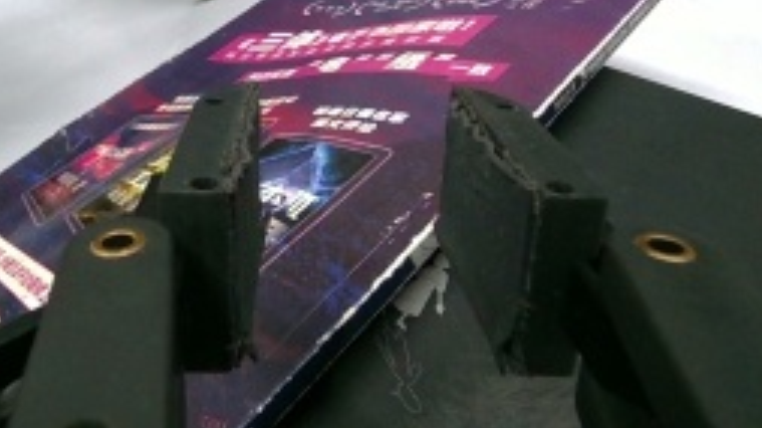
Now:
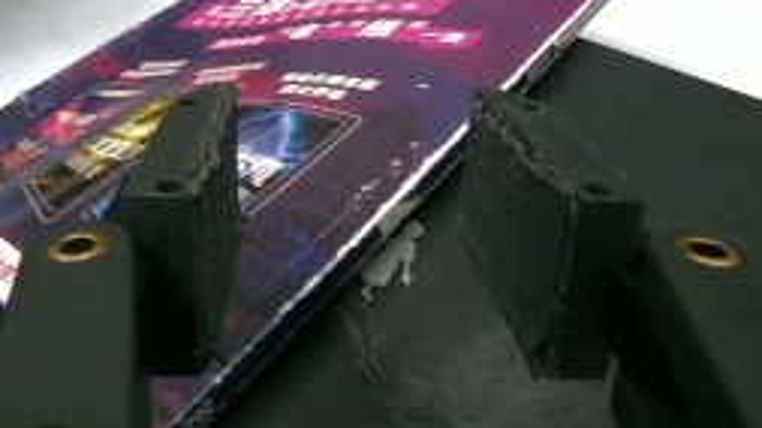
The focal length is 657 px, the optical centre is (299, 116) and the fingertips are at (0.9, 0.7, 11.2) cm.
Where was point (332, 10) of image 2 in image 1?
[361, 43]
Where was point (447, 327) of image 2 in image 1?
[480, 356]
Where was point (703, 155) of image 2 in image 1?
[733, 184]
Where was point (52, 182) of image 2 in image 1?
[94, 215]
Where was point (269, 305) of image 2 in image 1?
[308, 337]
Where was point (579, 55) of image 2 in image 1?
[609, 86]
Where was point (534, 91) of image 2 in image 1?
[561, 121]
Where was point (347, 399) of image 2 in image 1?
out of view
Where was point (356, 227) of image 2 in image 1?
[390, 258]
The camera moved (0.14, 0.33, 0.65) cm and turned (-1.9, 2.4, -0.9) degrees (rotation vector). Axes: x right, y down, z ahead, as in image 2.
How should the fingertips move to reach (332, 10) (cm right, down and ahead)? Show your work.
Match in image 1: (361, 43)
Lens distortion: small
Corrected for the turn = (361, 43) rotated by (1.9, -2.4, 0.9) degrees = (335, 22)
Parallax in y = 22 - 10 = 12 px
Pixels from centre = 22 - 116 = -94 px
Depth = (focal length * move down - pixels from centre * move ahead) / parallax = (657 * 0.33 - (-94) * 0.65) / 12 = (216.81 - (-61.1)) / 12 = 277.91 / 12 = 23.2 cm
Right of the camera = (x - centre x) * depth / focal length = (332 - 299) * 23.2 / 657 = 1.2 cm
Down from the camera = (y - centre y) * depth / focal length = (10 - 116) * 23.2 / 657 = -3.7 cm
Offset = (right, down, depth) - fingertips = (1.2, -3.7, 23.2) - (0.9, 0.7, 11.2) = (0.3, -4.4, 12.0) cm
Between the fingers? no
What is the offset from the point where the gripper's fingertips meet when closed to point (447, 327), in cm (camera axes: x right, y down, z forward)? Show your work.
Match in image 1: (480, 356)
Lens distortion: small
Corrected for the turn = (480, 356) rotated by (1.9, -2.4, 0.9) degrees = (445, 332)
Parallax in y = 332 - 327 = 5 px, too small to triangulate
Depth by eye ≈ 13.2 cm
Right of the camera = (x - centre x) * depth / focal length = (447 - 299) * 13.2 / 657 = 3.0 cm
Down from the camera = (y - centre y) * depth / focal length = (327 - 116) * 13.2 / 657 = 4.2 cm
Offset = (right, down, depth) - fingertips = (3.0, 4.2, 13.2) - (0.9, 0.7, 11.2) = (2.1, 3.5, 2.0) cm
Between the fingers? no
